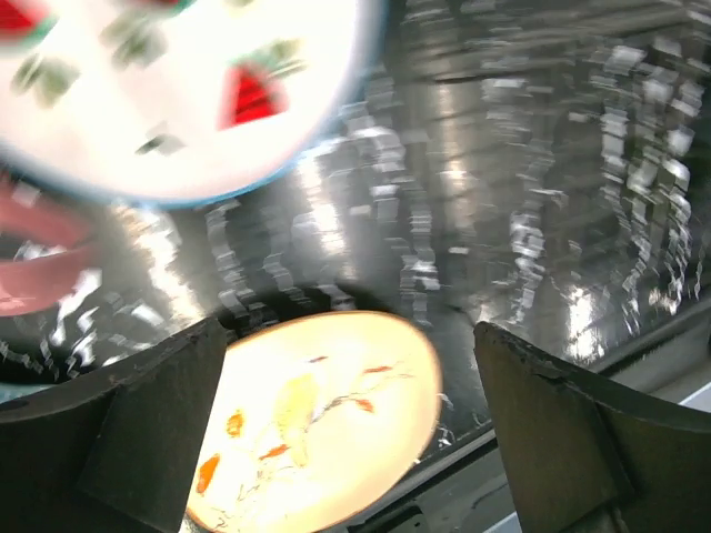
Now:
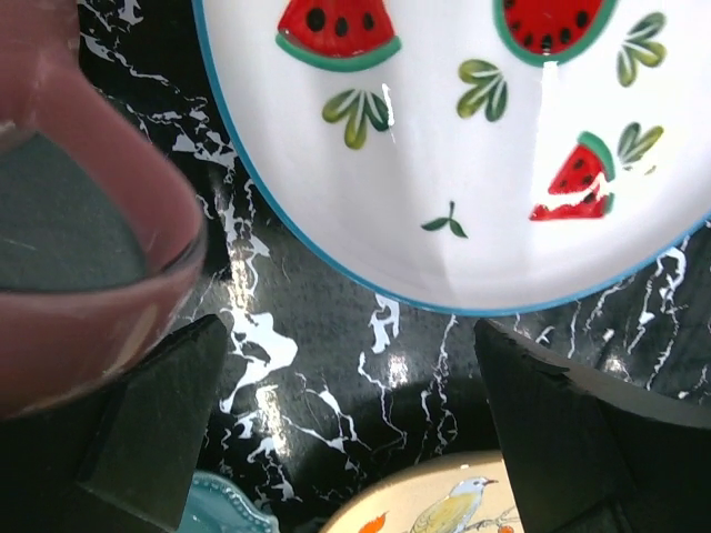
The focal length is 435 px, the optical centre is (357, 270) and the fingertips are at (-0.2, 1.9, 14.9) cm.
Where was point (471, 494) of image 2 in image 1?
[312, 374]
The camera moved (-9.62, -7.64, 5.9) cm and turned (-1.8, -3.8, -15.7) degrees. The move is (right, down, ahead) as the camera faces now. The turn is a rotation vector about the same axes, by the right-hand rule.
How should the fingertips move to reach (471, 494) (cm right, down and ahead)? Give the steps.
In image 1: (312, 374)
Lens distortion: small
Corrected for the turn = (312, 374) rotated by (1.8, 3.8, 15.7) degrees = (317, 347)
Shift in x = 317 - 471 = -154 px
Pixels from centre = 317 - 357 = -40 px
Depth = (focal length · move right - pixels from centre · move ahead) / shift = (435 · (-9.62) - (-40) · 5.9) / (-154) = (-4184.7 - (-236)) / (-154) = -3948.7 / (-154) = 25.6 cm
Right of the camera ≈ 6.8 cm
Down from the camera ≈ 13.4 cm
Offset = (right, down, depth) - fingertips = (6.8, 13.4, 25.6) - (-0.2, 1.9, 14.9) = (7.0, 11.5, 10.7) cm
Between the fingers? no
